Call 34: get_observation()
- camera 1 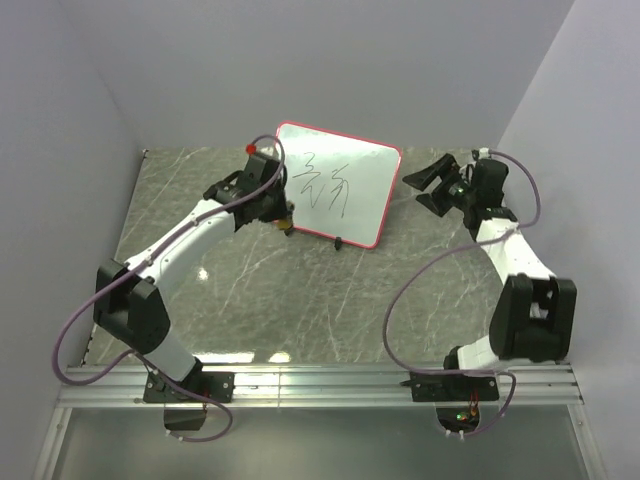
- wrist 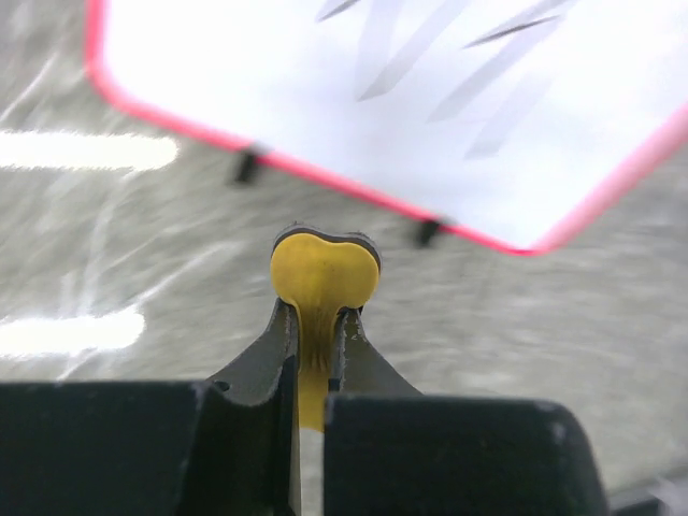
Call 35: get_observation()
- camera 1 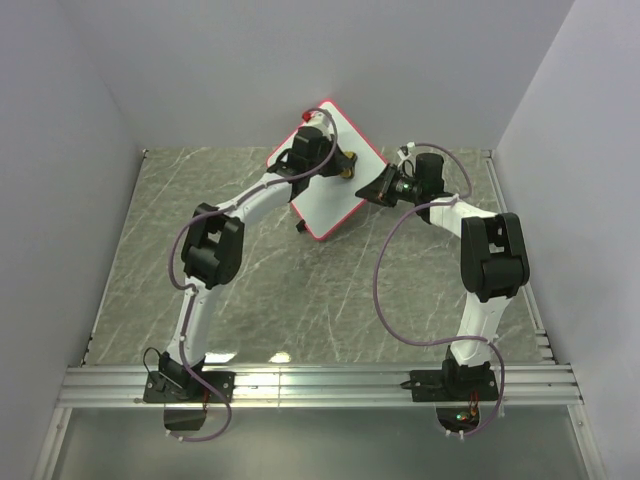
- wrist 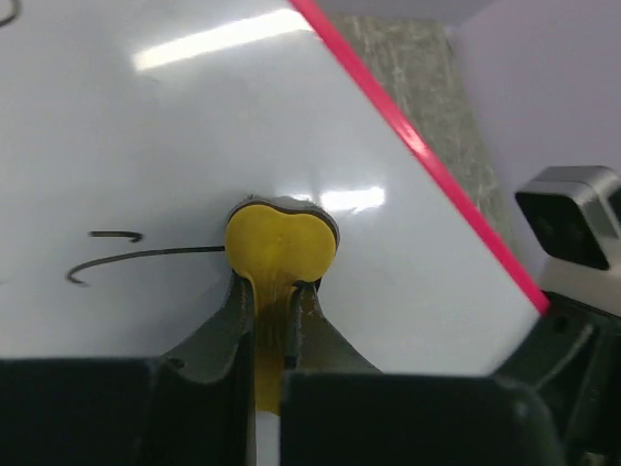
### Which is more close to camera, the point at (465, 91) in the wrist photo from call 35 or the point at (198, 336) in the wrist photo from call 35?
The nearer one is the point at (198, 336) in the wrist photo from call 35.

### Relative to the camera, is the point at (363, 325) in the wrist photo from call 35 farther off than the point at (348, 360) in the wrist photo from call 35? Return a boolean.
true

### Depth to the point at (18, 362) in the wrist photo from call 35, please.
0.032 m or so.

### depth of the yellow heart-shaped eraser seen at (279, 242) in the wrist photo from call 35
Roughly 0.131 m.

